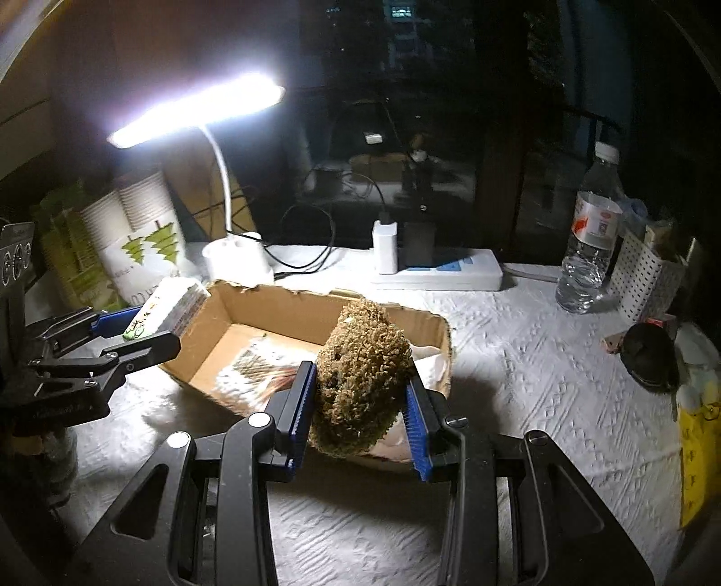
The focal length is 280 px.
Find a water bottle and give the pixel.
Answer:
(588,252)

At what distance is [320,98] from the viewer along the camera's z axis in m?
0.338

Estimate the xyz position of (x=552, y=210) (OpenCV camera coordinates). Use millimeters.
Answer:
(330, -142, 368)

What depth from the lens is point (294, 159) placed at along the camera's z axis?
39.7cm

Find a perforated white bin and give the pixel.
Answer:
(644, 283)

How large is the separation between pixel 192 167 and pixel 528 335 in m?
0.584

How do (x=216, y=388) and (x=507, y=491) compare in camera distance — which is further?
(x=216, y=388)

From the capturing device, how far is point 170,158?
380mm

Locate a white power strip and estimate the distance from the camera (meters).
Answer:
(450, 272), 0.353 meters

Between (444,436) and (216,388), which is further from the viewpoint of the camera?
(216,388)

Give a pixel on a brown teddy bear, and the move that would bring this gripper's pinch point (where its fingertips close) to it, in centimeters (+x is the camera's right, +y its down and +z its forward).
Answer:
[360, 378], offset (0.0, -0.4, -2.5)

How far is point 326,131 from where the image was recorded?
365mm

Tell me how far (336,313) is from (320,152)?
0.266 meters

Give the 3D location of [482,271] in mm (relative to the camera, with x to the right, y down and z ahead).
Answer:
(172, -32, 351)

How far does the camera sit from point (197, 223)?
0.477 metres

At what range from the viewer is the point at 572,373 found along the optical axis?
22.7 centimetres

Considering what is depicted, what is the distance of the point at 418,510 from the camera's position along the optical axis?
0.159m

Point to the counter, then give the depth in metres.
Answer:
(517, 342), 0.276 metres

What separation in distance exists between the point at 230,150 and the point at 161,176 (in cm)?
13.9

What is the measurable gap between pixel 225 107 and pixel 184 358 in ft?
0.850

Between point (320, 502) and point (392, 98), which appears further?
point (392, 98)

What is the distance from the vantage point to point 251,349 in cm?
25.4
